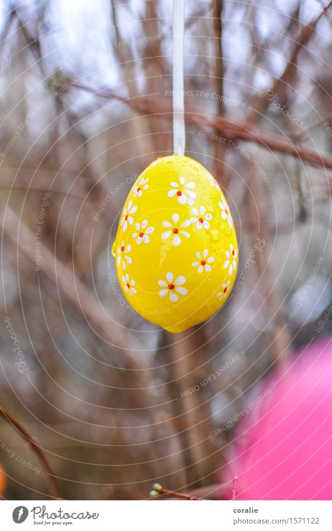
Teleop here, how wide is the yellow easter egg located at column 176, row 245 so I can set the jaws? Roughly is fine. Say it as you would aloud.
four centimetres
How far off is the yellow easter egg located at column 176, row 245 from whoever took this picture? Roughly is fine. Say it as you would aloud.
twenty-six centimetres
What's the physical length of the yellow easter egg located at column 176, row 245? Roughly is fine. Say it as you would aloud.
six centimetres
